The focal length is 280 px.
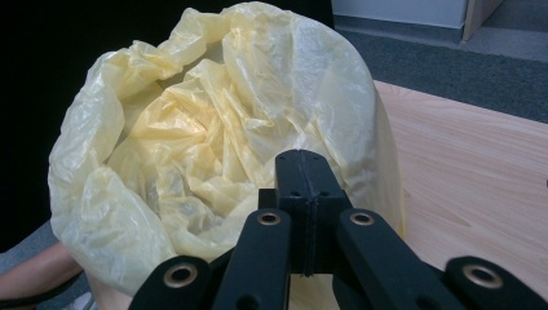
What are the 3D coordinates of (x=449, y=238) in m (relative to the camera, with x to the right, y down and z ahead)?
(0.205, 0.096, 0.323)

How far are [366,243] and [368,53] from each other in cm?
171.4

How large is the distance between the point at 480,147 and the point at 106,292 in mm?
591

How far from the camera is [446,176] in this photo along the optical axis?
369 millimetres

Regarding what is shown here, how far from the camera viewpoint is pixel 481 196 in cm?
33.9

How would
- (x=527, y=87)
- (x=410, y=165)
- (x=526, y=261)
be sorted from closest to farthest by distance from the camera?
(x=526, y=261) → (x=410, y=165) → (x=527, y=87)

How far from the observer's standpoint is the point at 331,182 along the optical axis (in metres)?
0.089

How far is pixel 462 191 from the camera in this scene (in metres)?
0.351

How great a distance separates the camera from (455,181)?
36.1cm

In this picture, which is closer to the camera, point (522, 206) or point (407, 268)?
point (407, 268)

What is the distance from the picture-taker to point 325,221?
0.081 metres

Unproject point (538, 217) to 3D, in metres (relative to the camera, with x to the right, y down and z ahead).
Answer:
(0.293, 0.068, 0.308)

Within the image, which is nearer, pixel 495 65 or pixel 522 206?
pixel 522 206

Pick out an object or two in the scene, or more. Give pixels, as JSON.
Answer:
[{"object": "bag", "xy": [213, 147]}]

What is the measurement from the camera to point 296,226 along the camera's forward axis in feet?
0.271

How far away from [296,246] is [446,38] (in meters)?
1.691

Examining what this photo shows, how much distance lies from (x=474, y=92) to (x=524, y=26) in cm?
45.5

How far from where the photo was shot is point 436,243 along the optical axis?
1.066ft
